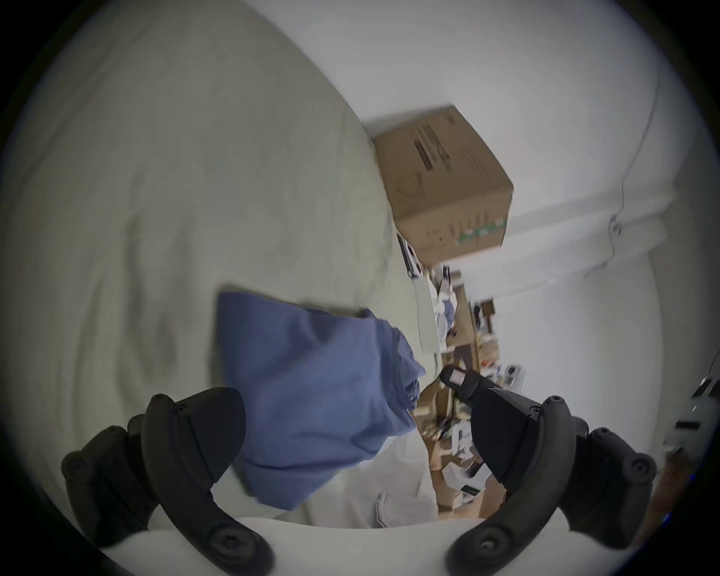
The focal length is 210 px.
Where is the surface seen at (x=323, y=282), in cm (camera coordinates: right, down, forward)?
(-4.9, -0.9, 27.4)

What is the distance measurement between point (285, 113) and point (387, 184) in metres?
0.65

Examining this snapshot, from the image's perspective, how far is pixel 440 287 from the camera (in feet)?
3.92

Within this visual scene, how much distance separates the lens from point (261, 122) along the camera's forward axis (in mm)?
218

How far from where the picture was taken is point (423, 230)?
85.9cm

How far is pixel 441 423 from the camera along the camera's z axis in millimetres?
1081

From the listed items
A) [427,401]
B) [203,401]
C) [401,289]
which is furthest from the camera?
[427,401]

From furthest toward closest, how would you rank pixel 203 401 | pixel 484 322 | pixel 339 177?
pixel 484 322, pixel 339 177, pixel 203 401

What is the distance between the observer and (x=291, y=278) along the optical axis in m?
0.22

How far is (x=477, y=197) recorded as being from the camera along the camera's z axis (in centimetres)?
66.0

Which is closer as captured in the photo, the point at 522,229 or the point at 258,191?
the point at 258,191

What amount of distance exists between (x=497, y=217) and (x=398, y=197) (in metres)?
0.45

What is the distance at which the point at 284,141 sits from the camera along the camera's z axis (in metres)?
0.26

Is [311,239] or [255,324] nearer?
[255,324]

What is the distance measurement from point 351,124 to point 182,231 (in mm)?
804

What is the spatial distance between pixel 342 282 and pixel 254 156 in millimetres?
214

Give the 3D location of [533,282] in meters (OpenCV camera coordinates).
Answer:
(2.583, -0.092, 2.497)

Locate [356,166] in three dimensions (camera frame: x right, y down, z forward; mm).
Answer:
(-11, -352, 547)

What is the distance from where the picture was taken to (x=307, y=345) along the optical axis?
18.2 cm

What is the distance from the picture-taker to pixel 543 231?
1941 millimetres

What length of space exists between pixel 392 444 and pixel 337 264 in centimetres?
37.0

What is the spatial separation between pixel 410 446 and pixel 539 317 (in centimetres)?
346.5

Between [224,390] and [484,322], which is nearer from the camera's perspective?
[224,390]
